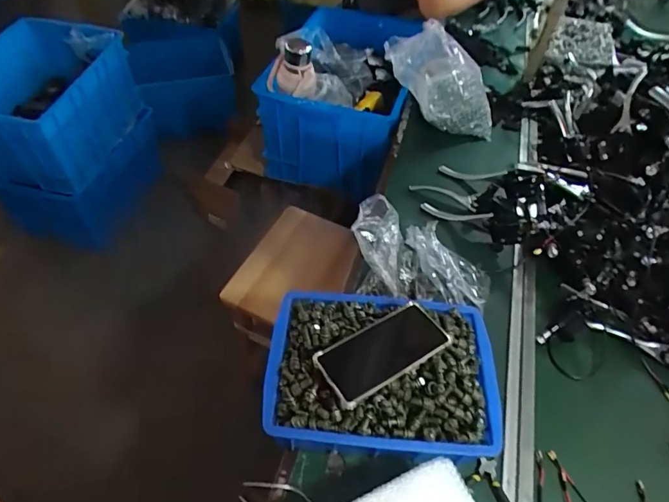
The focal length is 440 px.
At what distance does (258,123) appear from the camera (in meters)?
1.52

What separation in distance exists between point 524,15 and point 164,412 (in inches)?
75.05

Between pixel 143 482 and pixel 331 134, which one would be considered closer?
pixel 331 134

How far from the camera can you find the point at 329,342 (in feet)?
1.89

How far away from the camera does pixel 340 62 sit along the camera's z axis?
139.4cm

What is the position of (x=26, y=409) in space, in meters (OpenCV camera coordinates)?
(-1.217, 0.626, 1.782)

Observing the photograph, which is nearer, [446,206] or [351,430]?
[351,430]

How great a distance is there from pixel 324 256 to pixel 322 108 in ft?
1.22

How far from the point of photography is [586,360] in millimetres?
707

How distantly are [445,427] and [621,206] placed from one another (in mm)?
538

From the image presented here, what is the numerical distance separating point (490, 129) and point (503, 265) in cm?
38.3

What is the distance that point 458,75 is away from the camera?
1076 mm

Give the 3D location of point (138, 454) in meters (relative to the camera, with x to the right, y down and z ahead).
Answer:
(-0.706, 0.731, 1.624)

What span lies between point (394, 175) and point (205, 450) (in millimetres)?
1218

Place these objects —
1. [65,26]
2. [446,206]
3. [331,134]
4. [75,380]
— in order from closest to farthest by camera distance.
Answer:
[446,206]
[331,134]
[65,26]
[75,380]

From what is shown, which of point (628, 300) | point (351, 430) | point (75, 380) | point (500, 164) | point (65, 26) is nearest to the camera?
point (351, 430)

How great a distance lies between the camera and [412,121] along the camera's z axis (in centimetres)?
111.8

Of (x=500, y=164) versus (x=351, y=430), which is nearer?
(x=351, y=430)

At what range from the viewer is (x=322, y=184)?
144.6 cm

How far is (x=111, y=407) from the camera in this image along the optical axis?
1.70m

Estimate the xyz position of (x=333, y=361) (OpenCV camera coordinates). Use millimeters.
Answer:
(-1, 135, 546)

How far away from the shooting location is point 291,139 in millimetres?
1277

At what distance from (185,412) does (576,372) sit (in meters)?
1.37
